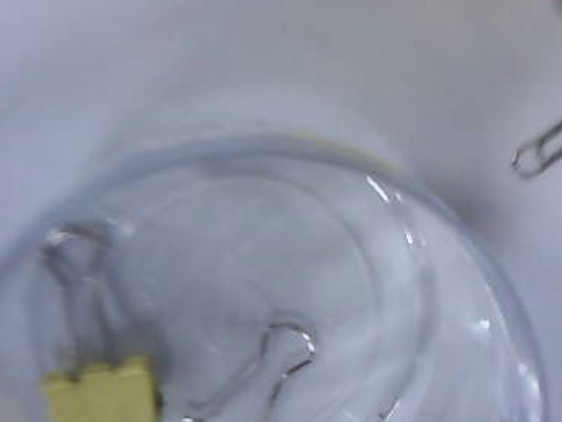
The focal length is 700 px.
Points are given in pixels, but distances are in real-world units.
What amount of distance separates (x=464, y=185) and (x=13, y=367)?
119 mm

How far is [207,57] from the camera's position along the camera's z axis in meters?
0.16

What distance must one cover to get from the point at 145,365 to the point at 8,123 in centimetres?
6.3

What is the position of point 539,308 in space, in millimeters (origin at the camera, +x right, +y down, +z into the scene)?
(67, 25, 182)

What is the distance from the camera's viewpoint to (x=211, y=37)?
6.38 inches

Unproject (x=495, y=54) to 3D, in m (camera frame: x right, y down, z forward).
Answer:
(0.051, -0.037, 0.171)

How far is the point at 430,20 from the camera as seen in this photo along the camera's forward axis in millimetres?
167

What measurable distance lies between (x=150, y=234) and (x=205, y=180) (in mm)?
19

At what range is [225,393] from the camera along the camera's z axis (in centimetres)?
17.5

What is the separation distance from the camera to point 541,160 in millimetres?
176

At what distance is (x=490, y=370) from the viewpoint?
0.18m

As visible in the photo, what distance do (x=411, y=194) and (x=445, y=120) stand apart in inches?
0.77

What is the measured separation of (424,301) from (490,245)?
0.072ft

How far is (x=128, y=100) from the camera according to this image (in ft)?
0.53

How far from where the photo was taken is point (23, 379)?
169 millimetres

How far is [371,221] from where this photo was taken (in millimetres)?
173

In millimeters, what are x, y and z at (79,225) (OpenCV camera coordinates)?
(-47, 3, 165)

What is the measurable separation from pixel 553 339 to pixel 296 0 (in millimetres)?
109

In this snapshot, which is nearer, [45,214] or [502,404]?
[45,214]

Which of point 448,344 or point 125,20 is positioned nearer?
point 125,20
